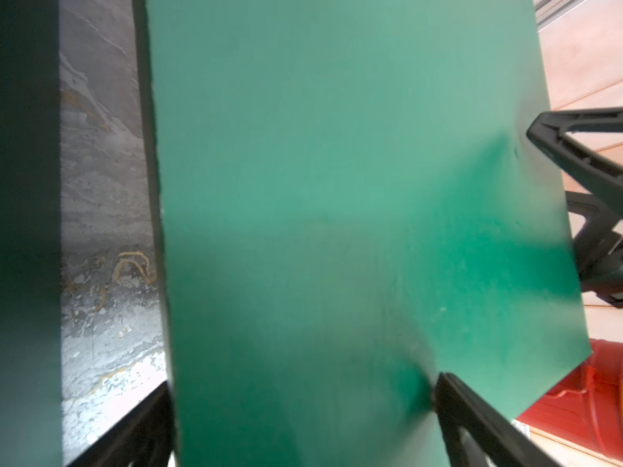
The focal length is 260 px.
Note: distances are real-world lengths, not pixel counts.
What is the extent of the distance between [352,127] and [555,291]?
0.521 feet

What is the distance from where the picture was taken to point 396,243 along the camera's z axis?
8.8cm

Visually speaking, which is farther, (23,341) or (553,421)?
(553,421)

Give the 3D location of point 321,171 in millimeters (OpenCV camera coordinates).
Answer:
(3, -16, 74)

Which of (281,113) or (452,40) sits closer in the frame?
(281,113)

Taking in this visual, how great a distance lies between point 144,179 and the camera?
0.16 metres

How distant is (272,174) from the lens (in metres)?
0.07

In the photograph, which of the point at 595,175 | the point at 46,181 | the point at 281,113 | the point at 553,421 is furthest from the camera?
the point at 553,421

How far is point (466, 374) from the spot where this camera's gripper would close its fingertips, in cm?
6.0

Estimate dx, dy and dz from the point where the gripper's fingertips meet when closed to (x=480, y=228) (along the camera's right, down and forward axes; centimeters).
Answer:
(7.7, -5.4, 2.4)

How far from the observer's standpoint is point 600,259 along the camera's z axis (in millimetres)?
178

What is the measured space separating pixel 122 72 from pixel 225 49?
14.7 centimetres

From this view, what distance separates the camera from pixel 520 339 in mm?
124

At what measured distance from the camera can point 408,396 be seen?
8.4cm

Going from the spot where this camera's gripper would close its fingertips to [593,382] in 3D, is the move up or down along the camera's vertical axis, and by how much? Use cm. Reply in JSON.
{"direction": "down", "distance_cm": 6.3}

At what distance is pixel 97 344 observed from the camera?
5.59 inches

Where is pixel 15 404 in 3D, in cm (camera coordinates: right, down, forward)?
(-14.3, 7.8, 12.3)

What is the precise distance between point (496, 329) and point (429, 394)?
5.0 cm

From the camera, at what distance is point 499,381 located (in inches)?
4.36

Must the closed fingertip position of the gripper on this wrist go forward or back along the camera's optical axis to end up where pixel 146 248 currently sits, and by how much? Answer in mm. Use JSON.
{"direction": "forward", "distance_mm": 65}

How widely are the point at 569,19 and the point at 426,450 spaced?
547 mm

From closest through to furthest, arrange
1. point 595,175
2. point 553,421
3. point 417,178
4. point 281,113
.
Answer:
1. point 281,113
2. point 417,178
3. point 595,175
4. point 553,421

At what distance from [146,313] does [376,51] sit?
172mm

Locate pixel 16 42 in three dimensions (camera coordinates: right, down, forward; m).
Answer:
(-0.155, -0.094, 0.138)

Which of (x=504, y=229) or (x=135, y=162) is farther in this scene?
(x=135, y=162)

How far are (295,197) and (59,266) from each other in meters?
0.15

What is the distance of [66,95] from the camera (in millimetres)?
147
